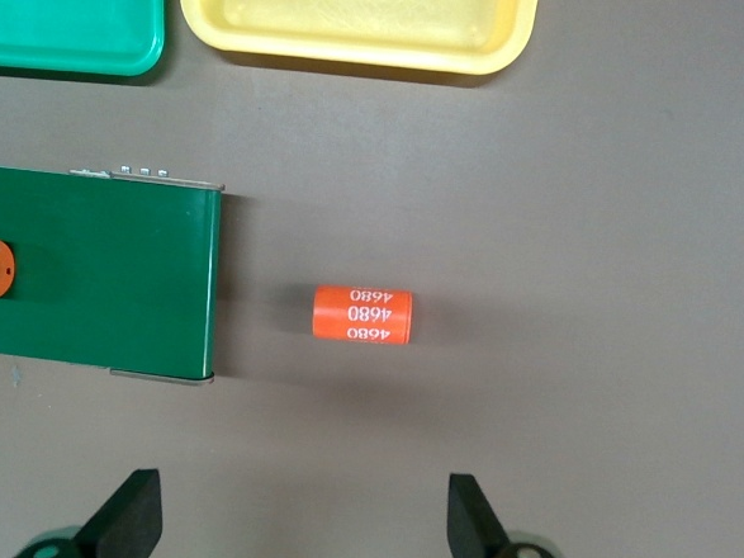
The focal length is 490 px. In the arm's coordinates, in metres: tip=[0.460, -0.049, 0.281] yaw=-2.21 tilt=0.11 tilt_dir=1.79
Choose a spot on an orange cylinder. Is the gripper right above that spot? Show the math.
Orange cylinder: pixel (364, 316)
Where the gripper would land: (345, 323)
Offset right in the image ~ 0.014 m
Offset up in the image ~ 0.006 m
Image right, in the arm's axes = (cos(yaw), sin(yaw)) = (cos(-2.21), sin(-2.21)) = (-0.597, -0.803)
Image up, in the arm's axes = (-sin(yaw), cos(yaw)) = (0.803, -0.597)
Move = offset right * image right + offset up * image up = 0.014 * (-0.597, -0.803) + 0.006 * (0.803, -0.597) = (-0.004, -0.015) m
New position = tip + move = (0.460, -0.049) + (-0.004, -0.015) = (0.456, -0.064) m
Length of the move = sqrt((-0.004)**2 + (-0.015)**2) = 0.016 m
Lined up (within 0.02 m)? 0.016 < 0.02, so yes
